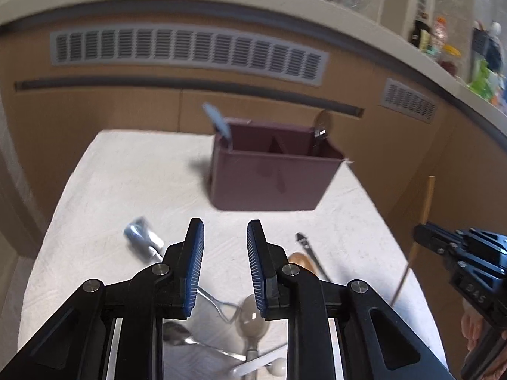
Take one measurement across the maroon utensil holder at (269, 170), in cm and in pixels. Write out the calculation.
Real span ≈ 13.1 cm
Edges: (274, 210), (279, 124)
Span in pixels = √((279 - 274)² + (210 - 124)²) = 86 px
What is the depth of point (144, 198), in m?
0.320
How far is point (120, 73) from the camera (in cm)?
39.9
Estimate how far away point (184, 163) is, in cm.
40.3
